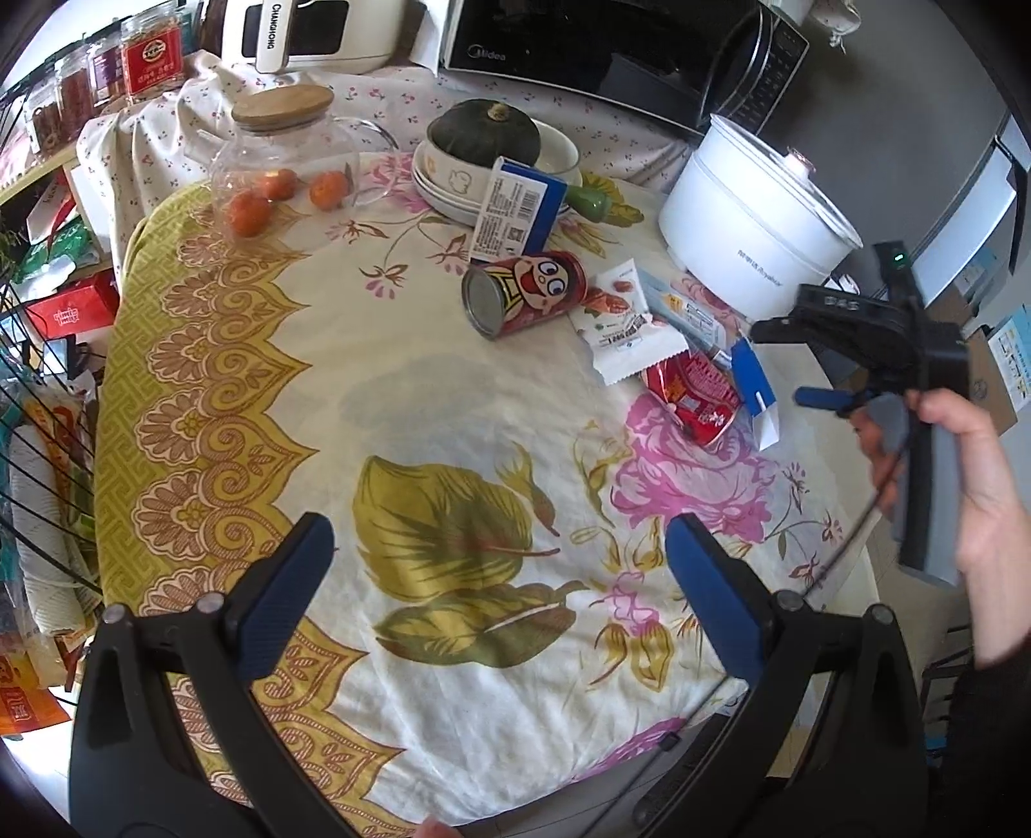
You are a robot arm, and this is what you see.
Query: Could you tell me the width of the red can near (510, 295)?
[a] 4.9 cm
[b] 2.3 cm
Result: [a] 4.9 cm
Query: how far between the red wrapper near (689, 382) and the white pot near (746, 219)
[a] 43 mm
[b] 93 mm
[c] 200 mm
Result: [c] 200 mm
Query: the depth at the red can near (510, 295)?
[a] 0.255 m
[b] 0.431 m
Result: [a] 0.255 m
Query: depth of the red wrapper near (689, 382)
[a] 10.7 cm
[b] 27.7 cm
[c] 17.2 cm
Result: [b] 27.7 cm
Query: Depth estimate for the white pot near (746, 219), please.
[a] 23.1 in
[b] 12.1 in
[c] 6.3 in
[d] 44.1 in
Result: [b] 12.1 in
